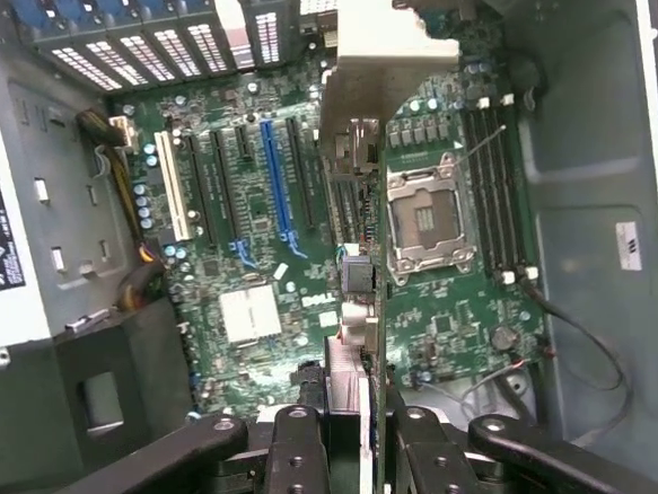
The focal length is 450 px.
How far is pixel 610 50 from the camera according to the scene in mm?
265

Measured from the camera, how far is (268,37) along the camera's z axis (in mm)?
300

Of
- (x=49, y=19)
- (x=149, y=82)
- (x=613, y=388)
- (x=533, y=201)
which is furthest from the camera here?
(x=533, y=201)

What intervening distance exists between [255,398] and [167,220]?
16.6cm

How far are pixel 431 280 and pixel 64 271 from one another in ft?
0.893

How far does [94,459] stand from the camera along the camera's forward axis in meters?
0.229

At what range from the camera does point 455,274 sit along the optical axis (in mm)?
381

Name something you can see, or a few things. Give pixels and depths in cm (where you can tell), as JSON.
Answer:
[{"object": "motherboard", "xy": [457, 315], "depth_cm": 38.4}, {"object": "gpu", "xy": [359, 302]}]

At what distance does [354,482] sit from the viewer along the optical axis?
11.2cm

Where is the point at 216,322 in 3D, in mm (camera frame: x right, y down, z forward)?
(-94, 62, 367)

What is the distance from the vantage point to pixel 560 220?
1.141 ft

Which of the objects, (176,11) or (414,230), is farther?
(414,230)

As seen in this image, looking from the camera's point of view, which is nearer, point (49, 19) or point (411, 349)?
point (49, 19)

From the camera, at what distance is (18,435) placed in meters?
0.218

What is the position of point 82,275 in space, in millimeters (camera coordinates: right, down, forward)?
(-149, 17, 265)

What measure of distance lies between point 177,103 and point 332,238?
16.5cm

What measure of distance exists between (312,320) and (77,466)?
0.197 metres

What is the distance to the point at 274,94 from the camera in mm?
360
